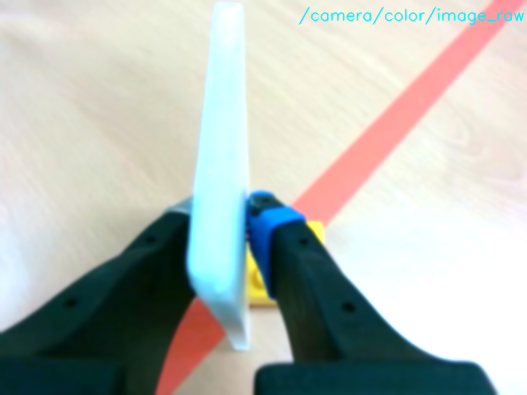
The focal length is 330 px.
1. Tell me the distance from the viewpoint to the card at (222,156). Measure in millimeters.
74
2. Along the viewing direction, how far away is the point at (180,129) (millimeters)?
187
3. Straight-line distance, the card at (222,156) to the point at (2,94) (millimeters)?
196
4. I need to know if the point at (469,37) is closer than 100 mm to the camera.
no
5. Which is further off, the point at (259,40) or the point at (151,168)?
point at (259,40)
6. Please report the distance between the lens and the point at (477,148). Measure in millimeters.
190
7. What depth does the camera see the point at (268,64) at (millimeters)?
213
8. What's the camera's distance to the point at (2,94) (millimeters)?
194
